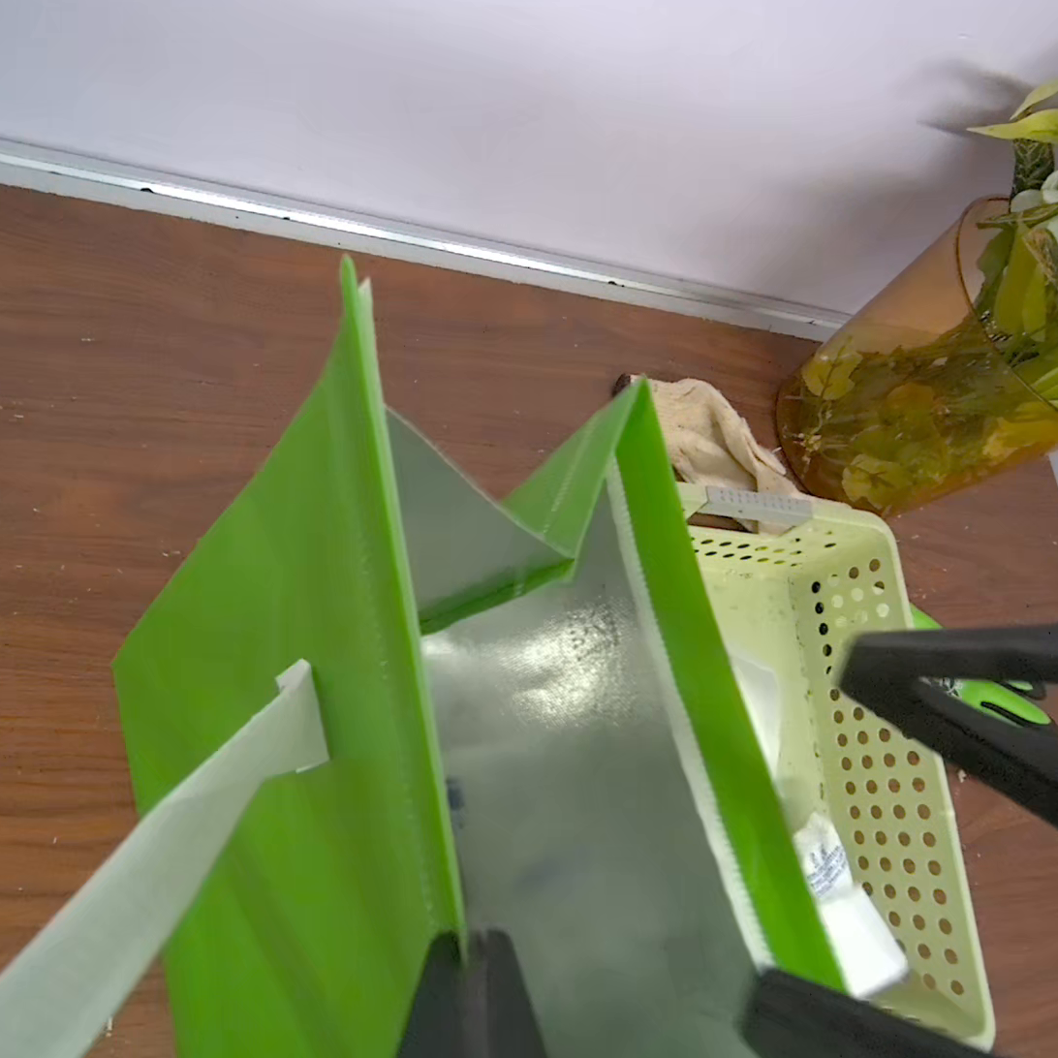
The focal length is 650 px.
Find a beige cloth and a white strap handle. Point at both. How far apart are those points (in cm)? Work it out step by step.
Beige cloth: at (719, 438), depth ≈ 50.5 cm
White strap handle: at (166, 850), depth ≈ 11.5 cm
Offset across the image ≈ 29.3 cm
Depth offset = 50.5 − 11.5 = 39.0 cm
Distance = √(offset across the image² + depth offset²) = √(29.3² + 39.0²) = 48.8 cm
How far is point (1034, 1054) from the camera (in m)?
0.454
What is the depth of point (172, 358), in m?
0.418
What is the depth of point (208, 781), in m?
0.124
